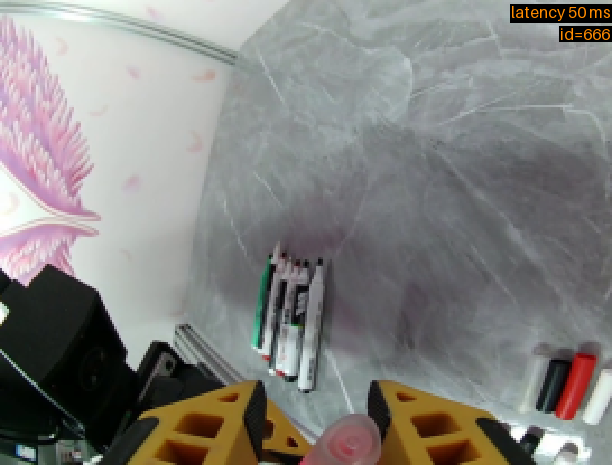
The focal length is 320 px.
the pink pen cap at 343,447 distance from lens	7.3 cm
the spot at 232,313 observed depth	47.7 cm
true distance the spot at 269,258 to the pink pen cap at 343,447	33.3 cm
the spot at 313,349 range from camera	30.8 cm
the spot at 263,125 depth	50.3 cm
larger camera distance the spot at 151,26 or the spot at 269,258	the spot at 151,26
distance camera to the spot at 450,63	23.4 cm
